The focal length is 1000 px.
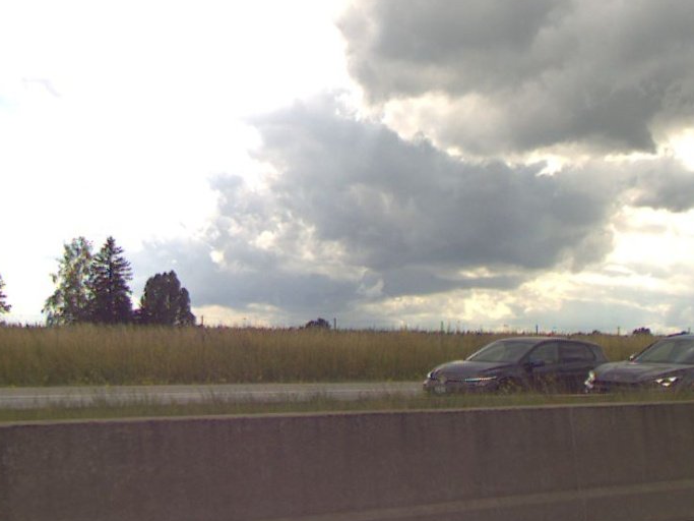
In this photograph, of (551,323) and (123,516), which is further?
(551,323)

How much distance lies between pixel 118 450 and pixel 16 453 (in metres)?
0.58

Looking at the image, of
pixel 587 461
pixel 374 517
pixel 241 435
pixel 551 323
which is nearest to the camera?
pixel 241 435

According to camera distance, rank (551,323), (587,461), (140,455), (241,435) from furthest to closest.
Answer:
1. (551,323)
2. (587,461)
3. (241,435)
4. (140,455)

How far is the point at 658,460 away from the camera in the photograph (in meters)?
8.31

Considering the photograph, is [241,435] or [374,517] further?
[374,517]

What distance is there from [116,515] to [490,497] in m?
2.84

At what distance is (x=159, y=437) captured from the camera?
563 centimetres

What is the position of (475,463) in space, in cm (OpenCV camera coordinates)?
(87, 137, 710)

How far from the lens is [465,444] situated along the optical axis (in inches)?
279

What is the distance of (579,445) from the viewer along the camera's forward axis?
7.77 meters

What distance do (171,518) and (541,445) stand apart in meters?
3.11

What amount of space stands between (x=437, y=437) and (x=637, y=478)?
2063mm

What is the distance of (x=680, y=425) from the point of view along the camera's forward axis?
855 cm

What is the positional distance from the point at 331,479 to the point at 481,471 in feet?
4.11

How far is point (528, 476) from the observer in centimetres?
739

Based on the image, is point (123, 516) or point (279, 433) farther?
point (279, 433)

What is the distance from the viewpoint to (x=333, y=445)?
6384 millimetres

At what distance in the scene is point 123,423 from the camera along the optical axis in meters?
5.51

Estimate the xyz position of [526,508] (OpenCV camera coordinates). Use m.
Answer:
(1.26, 1.70, 7.28)

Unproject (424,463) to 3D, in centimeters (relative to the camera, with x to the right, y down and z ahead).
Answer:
(50, 131, 676)

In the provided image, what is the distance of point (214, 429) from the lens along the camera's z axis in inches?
230

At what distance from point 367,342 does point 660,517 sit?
27881 mm
